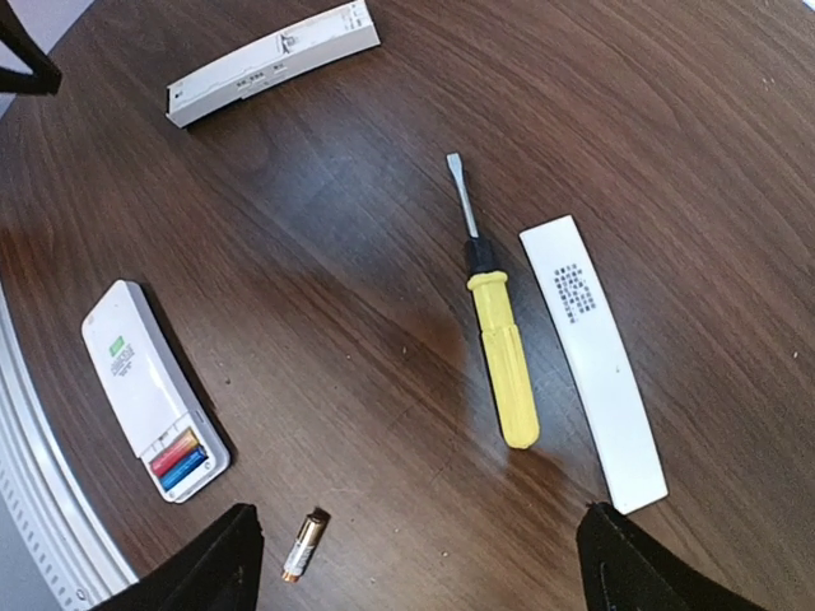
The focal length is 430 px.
<question>Which side of the photo is the white remote control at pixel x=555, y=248 on, right or left?</question>
<answer>right</answer>
<question>Measuring the white remote control's sideways offset from the gripper along the camera's left-to-right axis, is it positive or negative?</question>
<answer>positive</answer>
